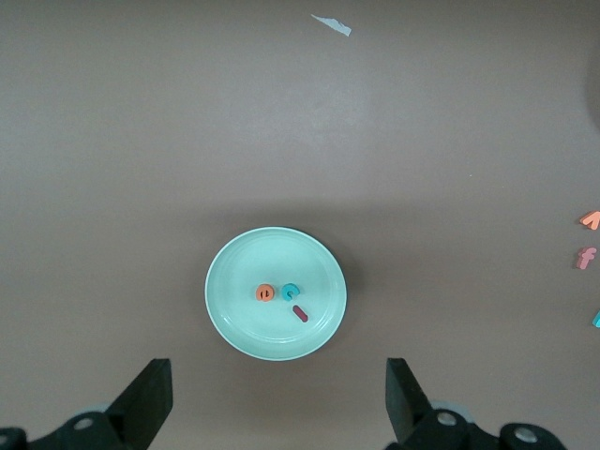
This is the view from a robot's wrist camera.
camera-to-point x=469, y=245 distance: 50.9 cm
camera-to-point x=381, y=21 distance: 45.8 cm
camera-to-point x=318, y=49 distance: 46.6 cm
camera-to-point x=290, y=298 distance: 51.5 cm
